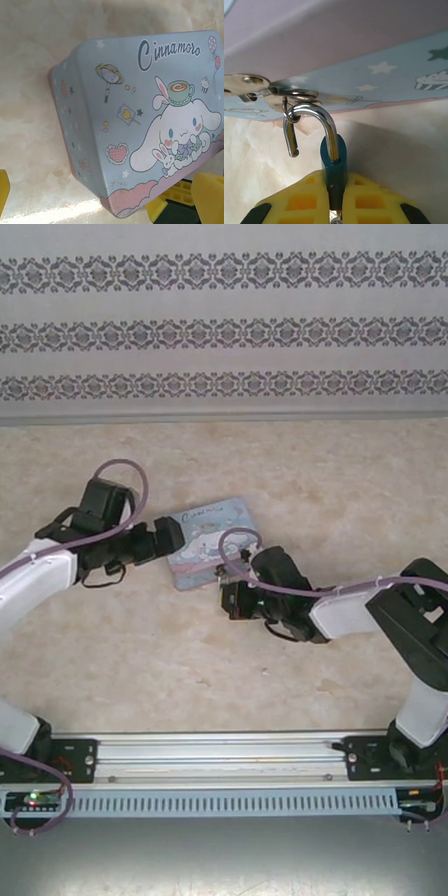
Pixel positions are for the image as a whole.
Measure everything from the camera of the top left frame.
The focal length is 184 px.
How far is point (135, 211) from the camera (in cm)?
13.8
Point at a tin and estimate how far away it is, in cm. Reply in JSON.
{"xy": [107, 140], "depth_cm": 12.5}
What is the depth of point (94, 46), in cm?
11.8
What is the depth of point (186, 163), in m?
0.169
